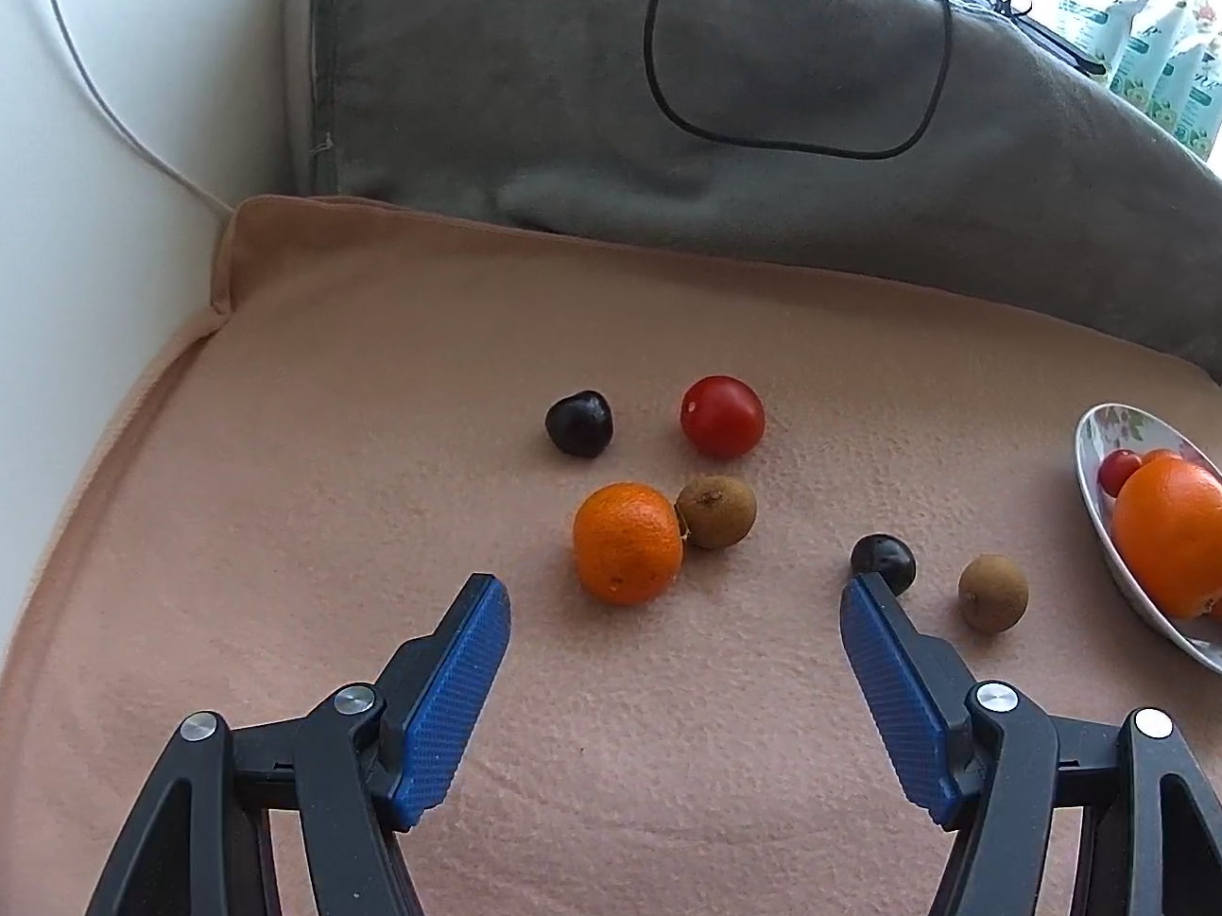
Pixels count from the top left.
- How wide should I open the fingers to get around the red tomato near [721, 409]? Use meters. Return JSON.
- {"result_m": 0.033}
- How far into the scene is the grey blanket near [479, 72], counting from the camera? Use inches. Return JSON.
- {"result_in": 9.8}
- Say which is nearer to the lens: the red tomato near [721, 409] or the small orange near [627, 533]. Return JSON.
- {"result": "small orange"}
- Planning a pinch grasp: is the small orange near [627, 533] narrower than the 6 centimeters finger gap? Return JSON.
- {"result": true}
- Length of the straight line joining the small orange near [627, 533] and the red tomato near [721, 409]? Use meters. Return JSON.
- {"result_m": 0.073}
